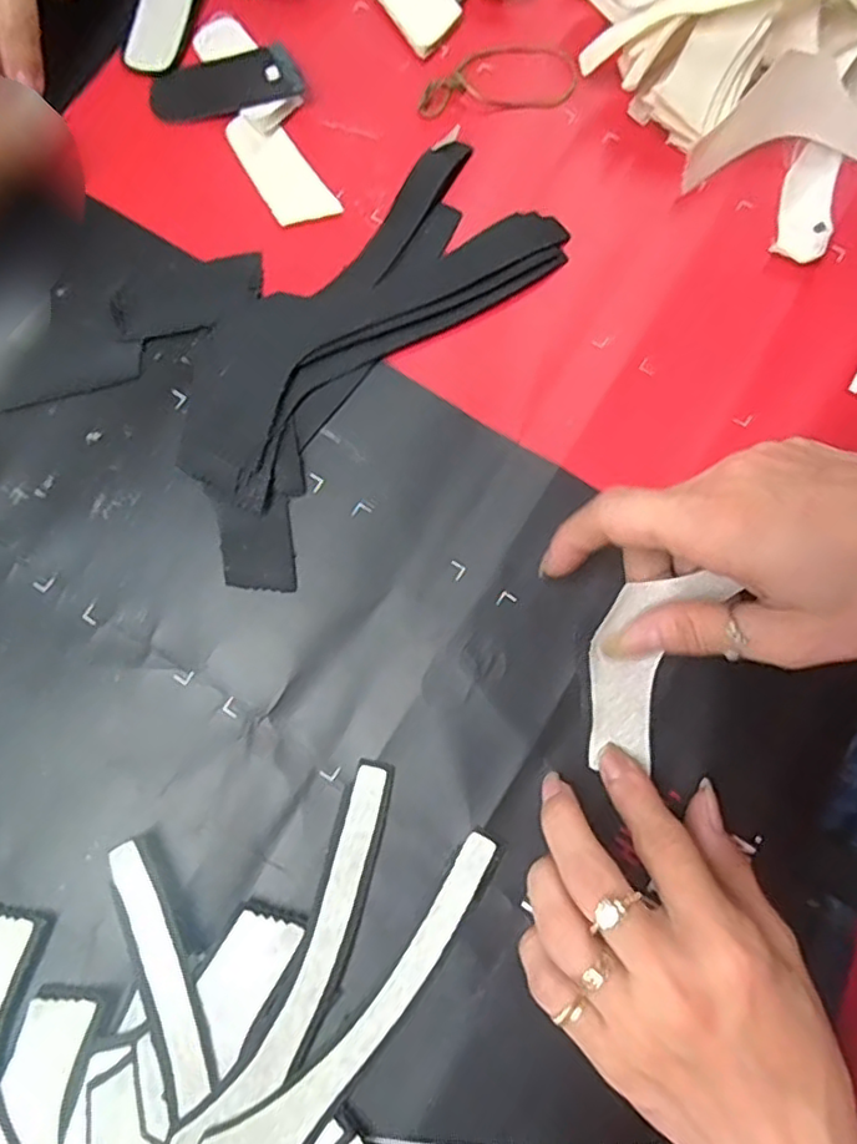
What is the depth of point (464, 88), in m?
0.340
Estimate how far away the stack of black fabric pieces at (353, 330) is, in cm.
31.3
